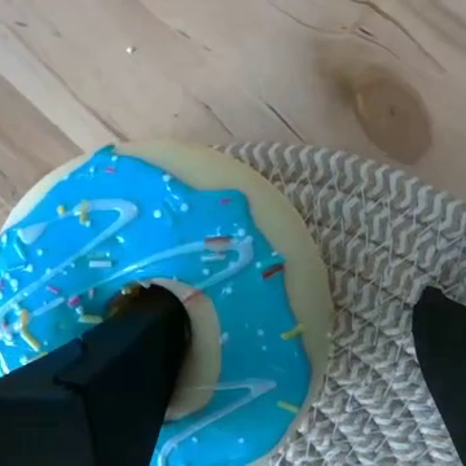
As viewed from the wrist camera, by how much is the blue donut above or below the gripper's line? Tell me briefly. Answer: Shift 29 mm up to line up.
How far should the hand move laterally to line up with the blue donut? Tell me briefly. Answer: I'd say 39 mm left.
